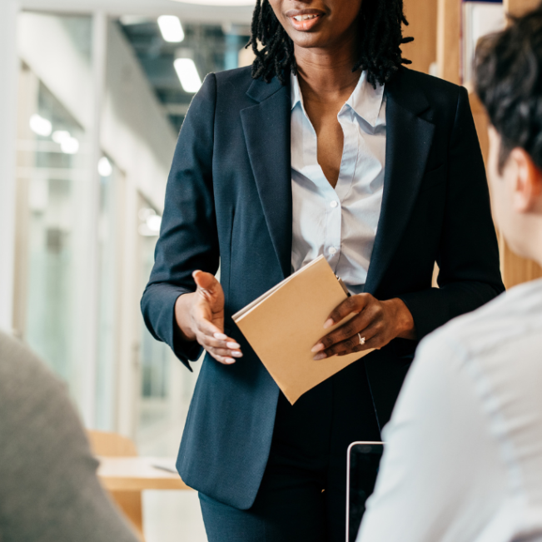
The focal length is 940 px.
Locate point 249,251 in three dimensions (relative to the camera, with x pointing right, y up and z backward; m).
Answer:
(-0.04, 0.03, -1.54)

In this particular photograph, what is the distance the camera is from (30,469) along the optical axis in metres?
0.61

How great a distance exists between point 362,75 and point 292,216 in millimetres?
308

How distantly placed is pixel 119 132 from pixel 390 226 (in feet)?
10.1

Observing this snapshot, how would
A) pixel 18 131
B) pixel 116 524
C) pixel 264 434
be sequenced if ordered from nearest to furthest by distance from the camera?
1. pixel 116 524
2. pixel 264 434
3. pixel 18 131

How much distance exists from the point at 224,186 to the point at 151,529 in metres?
3.75

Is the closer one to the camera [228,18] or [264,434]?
[264,434]

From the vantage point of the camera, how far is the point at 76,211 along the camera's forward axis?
431 cm

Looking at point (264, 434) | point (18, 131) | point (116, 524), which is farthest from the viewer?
point (18, 131)

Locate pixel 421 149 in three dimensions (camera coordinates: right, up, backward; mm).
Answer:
(253, 205, -1581)

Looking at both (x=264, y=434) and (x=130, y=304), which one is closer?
(x=264, y=434)

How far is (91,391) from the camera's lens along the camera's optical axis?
427 cm

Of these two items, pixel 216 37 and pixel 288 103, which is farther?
pixel 216 37

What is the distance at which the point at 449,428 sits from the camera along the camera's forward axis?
2.42 feet

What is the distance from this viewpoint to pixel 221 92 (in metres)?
1.66

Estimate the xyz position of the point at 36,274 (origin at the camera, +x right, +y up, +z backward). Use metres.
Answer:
(-1.07, -0.02, -4.25)

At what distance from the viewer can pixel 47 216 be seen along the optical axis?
425 centimetres

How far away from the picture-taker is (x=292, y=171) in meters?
1.59

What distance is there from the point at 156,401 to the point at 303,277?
141 inches

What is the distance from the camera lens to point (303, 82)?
170 cm

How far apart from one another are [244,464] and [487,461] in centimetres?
77

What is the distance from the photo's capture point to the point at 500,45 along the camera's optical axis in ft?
2.73

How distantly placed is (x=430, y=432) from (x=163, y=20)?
3.84 m
